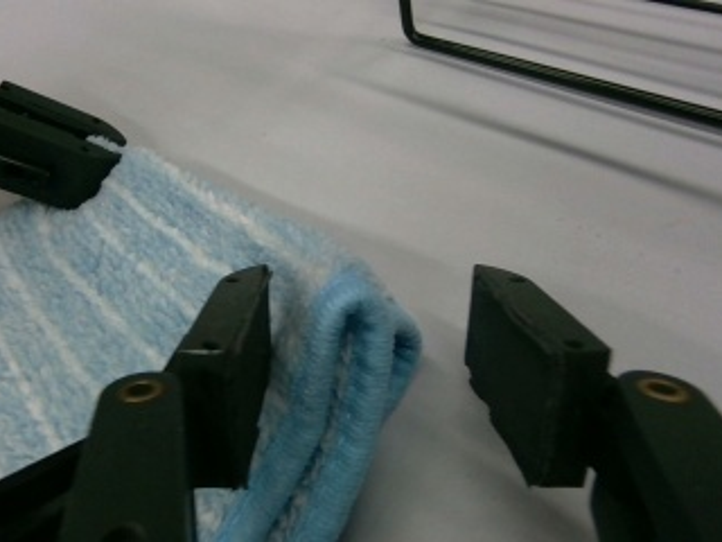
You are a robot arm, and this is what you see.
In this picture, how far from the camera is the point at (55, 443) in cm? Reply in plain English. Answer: I'd say 8.9 centimetres.
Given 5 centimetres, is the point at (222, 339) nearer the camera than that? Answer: No
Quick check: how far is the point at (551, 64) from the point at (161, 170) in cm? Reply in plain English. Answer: Approximately 13.3 centimetres.
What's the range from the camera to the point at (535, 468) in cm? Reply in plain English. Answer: It's roughly 7.5 centimetres from the lens.
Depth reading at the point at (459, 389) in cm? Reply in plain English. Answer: 11.8 centimetres, roughly.
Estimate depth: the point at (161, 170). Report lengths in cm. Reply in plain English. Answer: The depth is 13.8 centimetres.
